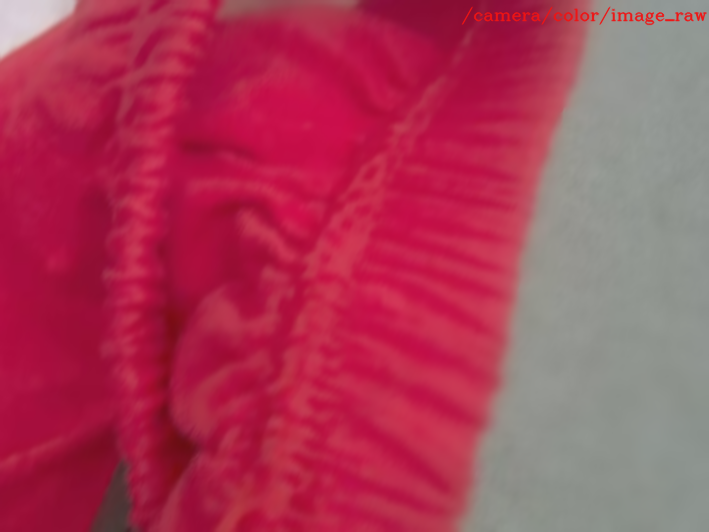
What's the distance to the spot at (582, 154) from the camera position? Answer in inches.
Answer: 8.9
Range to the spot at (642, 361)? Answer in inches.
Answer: 8.0
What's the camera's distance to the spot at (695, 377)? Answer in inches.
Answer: 8.2
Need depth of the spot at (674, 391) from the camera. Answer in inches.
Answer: 8.0
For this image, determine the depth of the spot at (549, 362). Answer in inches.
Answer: 7.4
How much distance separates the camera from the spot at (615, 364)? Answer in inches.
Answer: 7.8
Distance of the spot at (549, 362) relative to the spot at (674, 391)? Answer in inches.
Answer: 1.6
